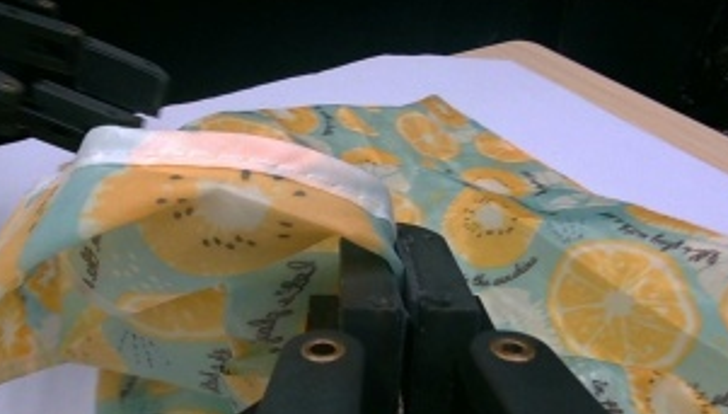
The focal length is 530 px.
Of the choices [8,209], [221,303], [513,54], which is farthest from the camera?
[513,54]

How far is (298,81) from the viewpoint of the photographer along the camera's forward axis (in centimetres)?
47.7

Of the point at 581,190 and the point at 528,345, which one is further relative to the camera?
the point at 581,190

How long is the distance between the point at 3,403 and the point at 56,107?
130 mm

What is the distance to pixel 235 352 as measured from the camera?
127 millimetres

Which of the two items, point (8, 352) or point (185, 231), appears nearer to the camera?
point (185, 231)

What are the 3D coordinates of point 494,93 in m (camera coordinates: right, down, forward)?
(0.114, -0.100, 0.473)

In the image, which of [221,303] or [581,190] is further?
[581,190]

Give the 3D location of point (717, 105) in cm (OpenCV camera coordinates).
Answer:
(109.6, -31.4, 169.0)

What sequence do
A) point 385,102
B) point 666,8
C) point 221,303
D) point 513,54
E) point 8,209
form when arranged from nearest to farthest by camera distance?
point 221,303, point 8,209, point 385,102, point 513,54, point 666,8

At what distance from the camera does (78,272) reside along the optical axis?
0.109 m

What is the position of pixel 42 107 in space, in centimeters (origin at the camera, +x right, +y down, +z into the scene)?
(-12.3, -3.8, 19.6)

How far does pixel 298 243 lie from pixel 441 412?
0.134ft

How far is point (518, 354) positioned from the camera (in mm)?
72

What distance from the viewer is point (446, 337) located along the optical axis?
3.07 inches

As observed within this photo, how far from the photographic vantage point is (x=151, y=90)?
24.2 cm

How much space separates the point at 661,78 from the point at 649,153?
3.927 ft

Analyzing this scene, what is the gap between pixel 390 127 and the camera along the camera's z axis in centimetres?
36.3

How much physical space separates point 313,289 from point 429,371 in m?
0.038

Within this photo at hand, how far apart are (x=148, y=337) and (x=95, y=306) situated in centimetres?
1.5

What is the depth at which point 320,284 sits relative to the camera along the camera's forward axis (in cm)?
11.0

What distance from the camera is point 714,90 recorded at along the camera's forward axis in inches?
64.39

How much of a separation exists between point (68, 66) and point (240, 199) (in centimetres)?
18.9
